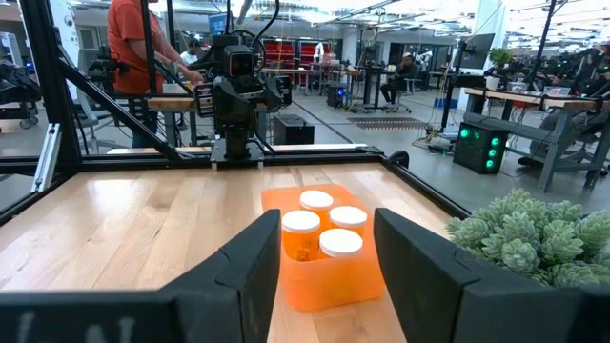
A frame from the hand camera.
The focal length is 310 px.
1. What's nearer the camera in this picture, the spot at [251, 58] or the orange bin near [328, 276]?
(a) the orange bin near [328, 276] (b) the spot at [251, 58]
(a) the orange bin near [328, 276]
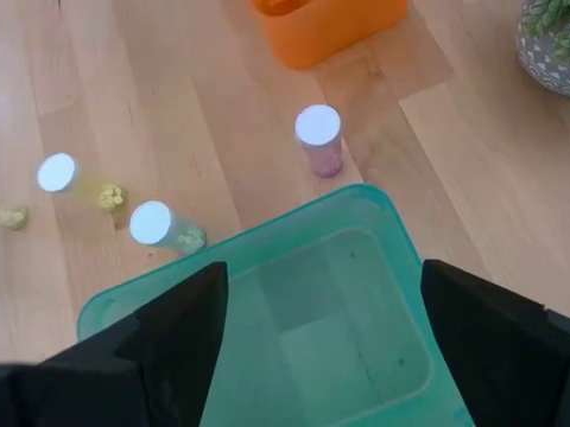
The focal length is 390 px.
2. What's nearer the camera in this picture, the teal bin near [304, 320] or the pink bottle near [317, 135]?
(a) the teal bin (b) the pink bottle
(b) the pink bottle
